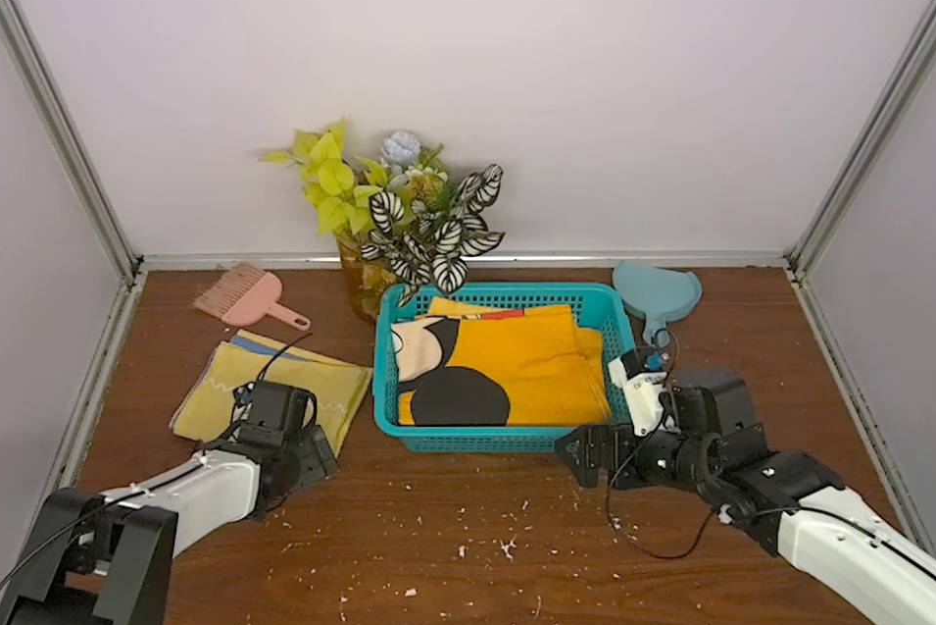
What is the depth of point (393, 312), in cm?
104.2
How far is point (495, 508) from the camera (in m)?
0.94
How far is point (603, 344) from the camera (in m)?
1.04
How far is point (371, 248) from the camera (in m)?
0.94
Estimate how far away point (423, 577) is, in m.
0.89
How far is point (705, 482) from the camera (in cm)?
63.4
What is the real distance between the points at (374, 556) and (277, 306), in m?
0.46
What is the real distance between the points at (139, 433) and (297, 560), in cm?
30.9
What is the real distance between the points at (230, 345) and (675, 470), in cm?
69.4
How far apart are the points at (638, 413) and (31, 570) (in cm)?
56.4
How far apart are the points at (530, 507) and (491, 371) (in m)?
0.20
